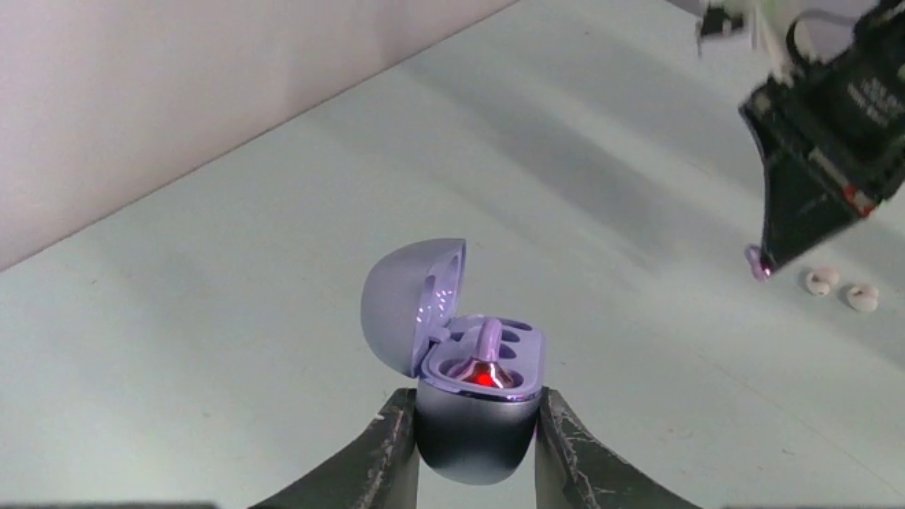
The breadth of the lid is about 21 millimeters.
